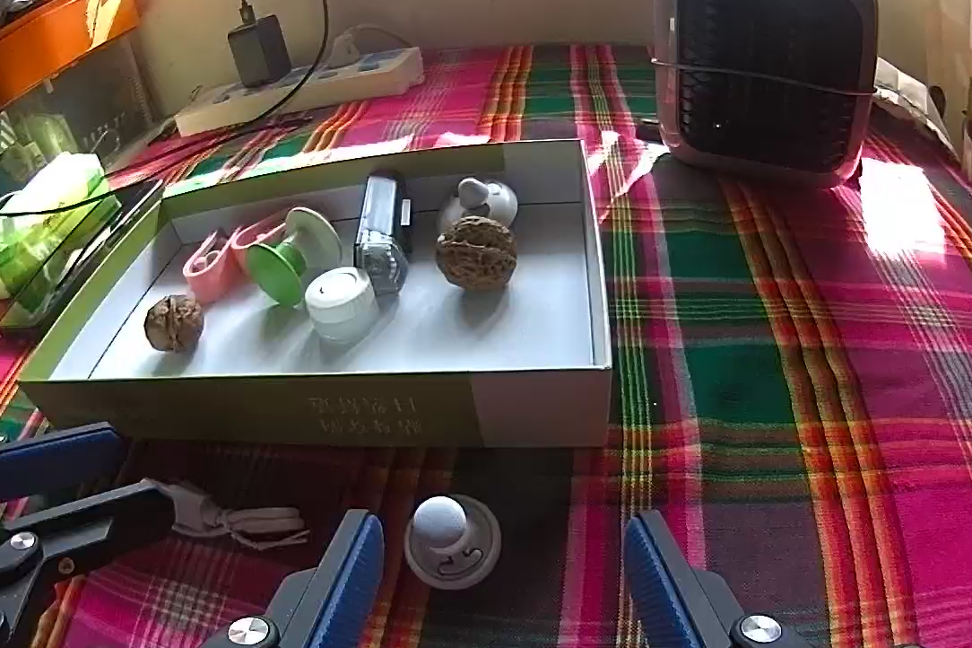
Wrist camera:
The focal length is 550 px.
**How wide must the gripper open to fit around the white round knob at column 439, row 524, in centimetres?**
1.3 cm

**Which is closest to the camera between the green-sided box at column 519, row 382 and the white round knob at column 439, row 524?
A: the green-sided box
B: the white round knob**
B

